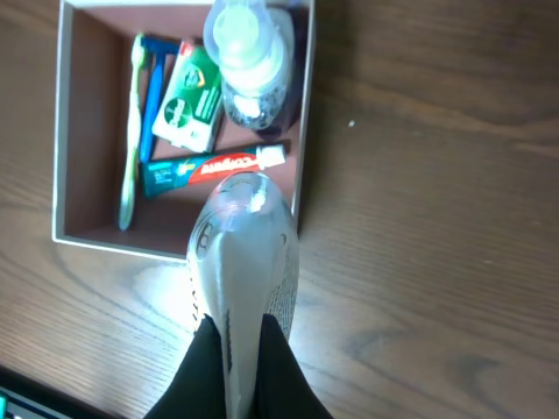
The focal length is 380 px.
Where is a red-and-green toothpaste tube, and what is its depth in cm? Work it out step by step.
Position in the image: (171, 174)
Edges: (142, 181), (283, 146)
Apparent size = √((283 - 142)² + (181 - 146)²) = 145 px
Actual size ≈ 14.2 cm
Distance = focal length × actual size / apparent size = 380 × 14.2 / 145 = 37.2 cm
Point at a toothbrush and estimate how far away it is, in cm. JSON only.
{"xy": [139, 51], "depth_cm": 34.5}
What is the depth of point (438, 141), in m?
0.322
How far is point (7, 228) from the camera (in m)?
0.423
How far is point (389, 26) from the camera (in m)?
0.321
